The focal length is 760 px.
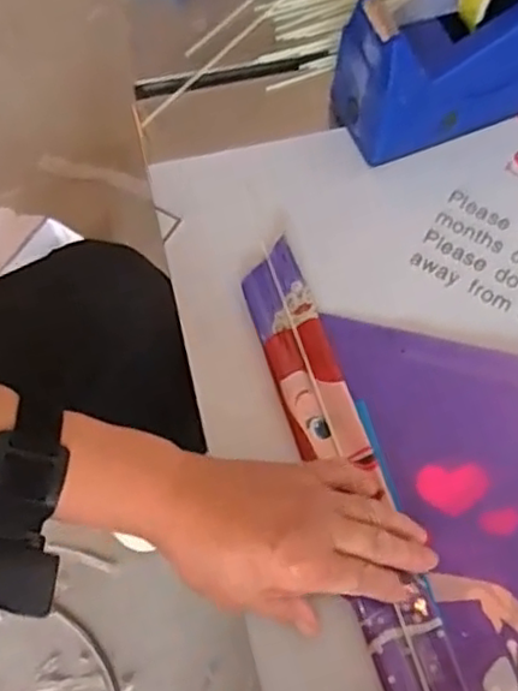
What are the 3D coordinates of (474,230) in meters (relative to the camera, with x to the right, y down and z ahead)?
(0.147, -0.075, 0.532)

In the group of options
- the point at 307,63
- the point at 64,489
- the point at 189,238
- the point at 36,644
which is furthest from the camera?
the point at 36,644

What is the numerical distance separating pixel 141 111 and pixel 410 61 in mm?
199

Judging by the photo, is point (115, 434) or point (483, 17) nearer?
point (115, 434)

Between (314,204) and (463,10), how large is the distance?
145 mm

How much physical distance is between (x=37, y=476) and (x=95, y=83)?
0.873 meters

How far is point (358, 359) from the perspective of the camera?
0.490 metres

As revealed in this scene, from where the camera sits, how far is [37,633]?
83.4cm

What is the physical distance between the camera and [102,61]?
111.3cm

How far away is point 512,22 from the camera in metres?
0.496

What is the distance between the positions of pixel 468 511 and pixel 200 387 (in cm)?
19.3

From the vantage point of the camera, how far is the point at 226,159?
22.13 inches

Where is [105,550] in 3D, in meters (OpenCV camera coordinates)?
(-0.181, 0.245, 0.869)

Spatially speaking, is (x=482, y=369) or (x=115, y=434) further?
(x=482, y=369)

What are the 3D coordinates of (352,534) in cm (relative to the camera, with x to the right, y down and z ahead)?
(5.0, 10.3, 39.8)

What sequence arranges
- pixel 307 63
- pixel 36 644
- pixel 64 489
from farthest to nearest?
pixel 36 644, pixel 307 63, pixel 64 489

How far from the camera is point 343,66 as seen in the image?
1.733 feet

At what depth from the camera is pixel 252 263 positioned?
52.2 centimetres

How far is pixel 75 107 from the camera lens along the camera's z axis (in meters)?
1.095

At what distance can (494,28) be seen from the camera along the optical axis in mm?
499

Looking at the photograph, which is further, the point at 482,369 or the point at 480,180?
the point at 480,180

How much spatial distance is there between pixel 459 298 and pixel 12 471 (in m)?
0.310

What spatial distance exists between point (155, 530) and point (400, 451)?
0.172m
